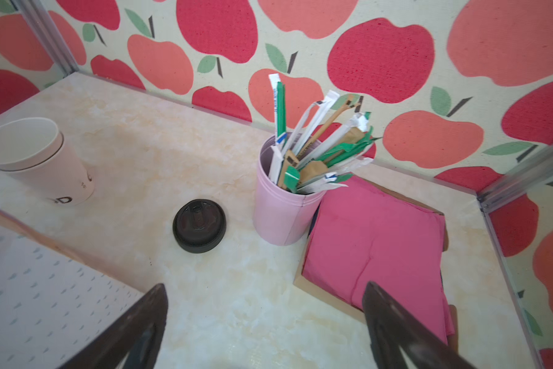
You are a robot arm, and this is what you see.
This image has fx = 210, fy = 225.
<question>how far ahead along the gripper direction is the black lid
A rough figure will do.</question>
<answer>Approx. 9 in.</answer>
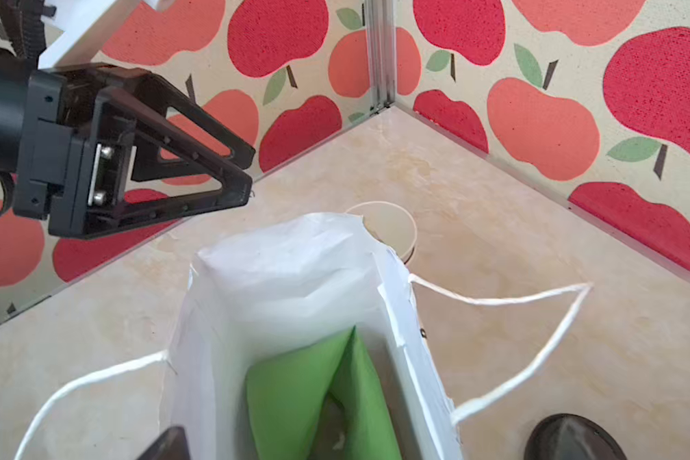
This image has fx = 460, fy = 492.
<question>how far ahead along the gripper direction is the green napkin near (325, 369)
A rough figure will do.</question>
<answer>Approx. 7 in.</answer>
